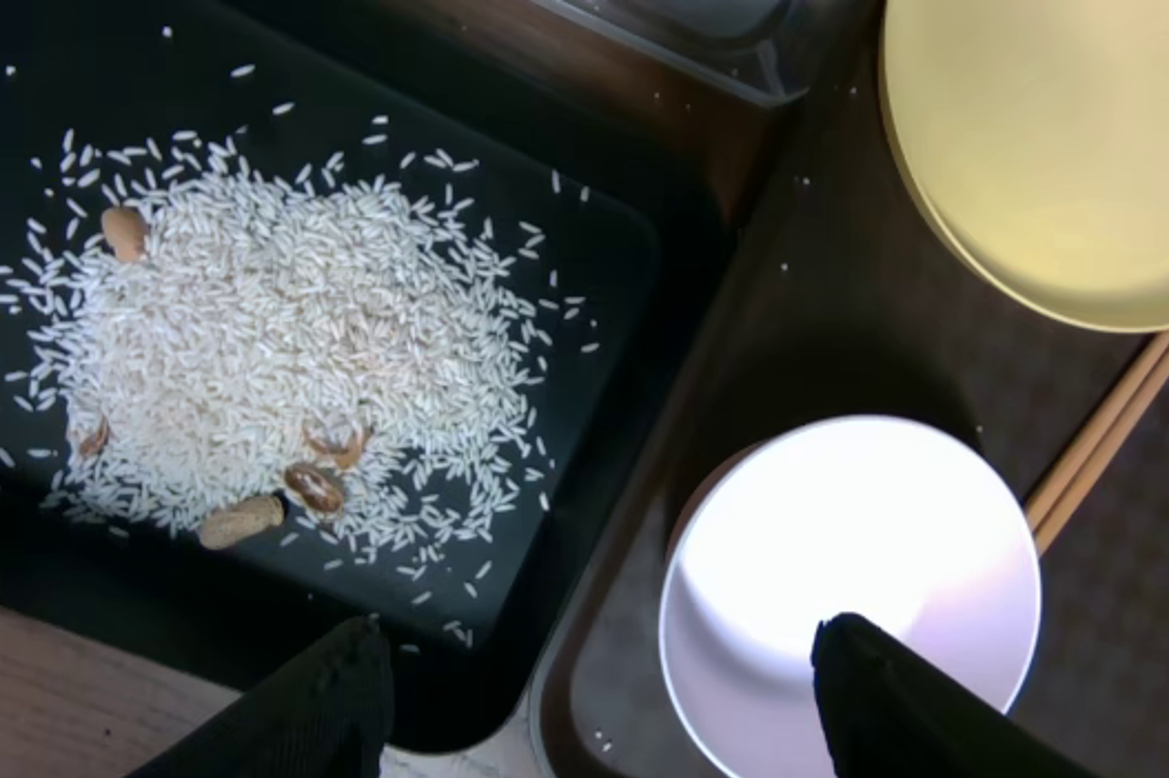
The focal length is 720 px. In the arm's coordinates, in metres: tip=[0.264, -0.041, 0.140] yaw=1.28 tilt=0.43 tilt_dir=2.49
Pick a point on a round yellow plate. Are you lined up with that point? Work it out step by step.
Round yellow plate: pixel (1092, 118)
Going straight down, the gripper lands at: (523, 474)
Error right in the picture ≈ 0.203 m
Error up in the picture ≈ 0.129 m
Picture right, in the arm's axes = (cos(yaw), sin(yaw)) = (cos(1.28), sin(1.28)) = (0.287, 0.958)
Picture up, in the arm's axes = (-sin(yaw), cos(yaw)) = (-0.958, 0.287)
Move = error right × picture right + error up × picture up = 0.203 × (0.287, 0.958) + 0.129 × (-0.958, 0.287) = (-0.065, 0.231) m
Goal = tip + move = (0.264, -0.041) + (-0.065, 0.231) = (0.199, 0.190) m
Length of the move = √((-0.065)² + 0.231²) = 0.240 m
Lined up (within 0.02 m)? 0.240 ≥ 0.02, so no
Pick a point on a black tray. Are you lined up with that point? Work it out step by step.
Black tray: pixel (200, 610)
Going straight down, the gripper lands at: (523, 474)
Error right in the picture ≈ -0.100 m
Error up in the picture ≈ -0.039 m
Picture right, in the arm's axes = (cos(yaw), sin(yaw)) = (cos(1.28), sin(1.28)) = (0.287, 0.958)
Picture up, in the arm's axes = (-sin(yaw), cos(yaw)) = (-0.958, 0.287)
Move = error right × picture right + error up × picture up = -0.100 × (0.287, 0.958) + (-0.039) × (-0.958, 0.287) = (0.009, -0.107) m
Goal = tip + move = (0.264, -0.041) + (0.009, -0.107) = (0.273, -0.148) m
Length of the move = √(0.009² + (-0.107)²) = 0.107 m
Lined up (within 0.02 m)? 0.107 ≥ 0.02, so no
